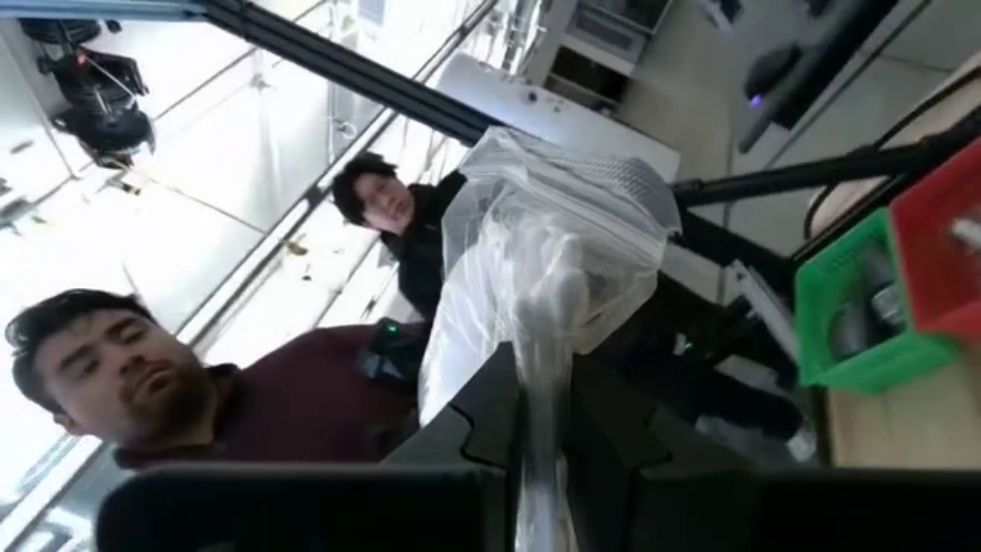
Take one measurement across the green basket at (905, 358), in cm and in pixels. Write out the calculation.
True size: about 15.0 cm
Edge pixels: (822, 252), (889, 385)
Size in pixels = sqrt((889 - 822)^2 + (385 - 252)^2) = 149 px
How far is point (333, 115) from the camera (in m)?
3.714
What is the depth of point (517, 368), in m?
0.091
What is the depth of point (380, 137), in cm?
354.9
